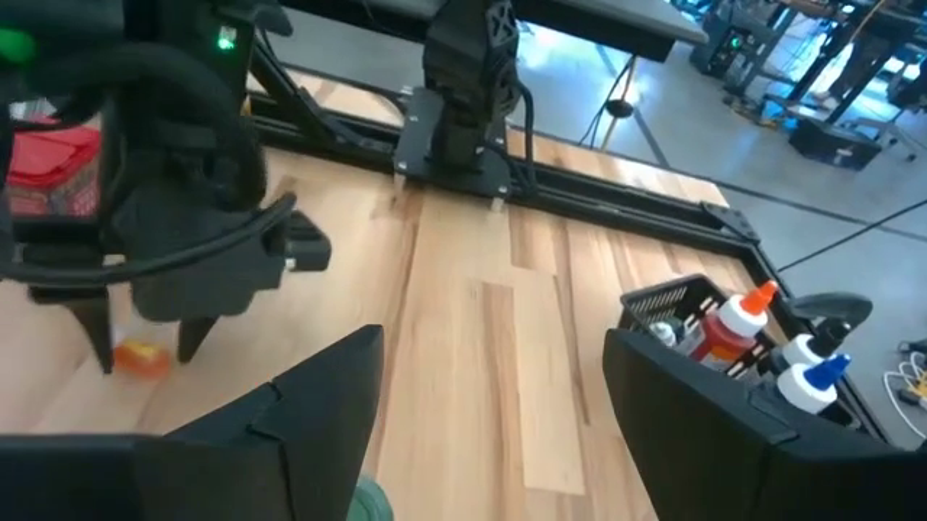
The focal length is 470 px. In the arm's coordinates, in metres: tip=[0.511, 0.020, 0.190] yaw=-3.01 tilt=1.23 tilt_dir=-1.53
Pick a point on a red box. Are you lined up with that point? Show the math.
Red box: at (54, 170)
Going straight down, the gripper lands: below the image
Offset right in the image ~ -0.230 m
Offset up in the image ~ 0.174 m
Image right, in the arm's axes = (cos(yaw), sin(yaw)) = (cos(-3.01), sin(-3.01)) = (-0.991, -0.131)
Image up, in the arm's axes = (-sin(yaw), cos(yaw)) = (0.131, -0.991)
Move = offset right * image right + offset up * image up = -0.230 * (-0.991, -0.131) + 0.174 * (0.131, -0.991) = (0.251, -0.142) m
Target = tip + move = (0.511, 0.020) + (0.251, -0.142) = (0.762, -0.122) m
Length of the move = sqrt(0.251**2 + (-0.142)**2) = 0.288 m
Lined up (within 0.02 m)? 0.288 >= 0.02, so no
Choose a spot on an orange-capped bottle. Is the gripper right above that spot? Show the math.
Orange-capped bottle: at (720, 336)
Going straight down, the gripper lands: below the image
Offset right in the image ~ 0.202 m
Offset up in the image ~ 0.139 m
Image right, in the arm's axes = (cos(yaw), sin(yaw)) = (cos(-3.01), sin(-3.01)) = (-0.991, -0.131)
Image up, in the arm's axes = (-sin(yaw), cos(yaw)) = (0.131, -0.991)
Move = offset right * image right + offset up * image up = 0.202 * (-0.991, -0.131) + 0.139 * (0.131, -0.991) = (-0.182, -0.164) m
Target = tip + move = (0.511, 0.020) + (-0.182, -0.164) = (0.329, -0.144) m
Length of the move = sqrt((-0.182)**2 + (-0.164)**2) = 0.245 m
Lined up (within 0.02 m)? 0.245 >= 0.02, so no
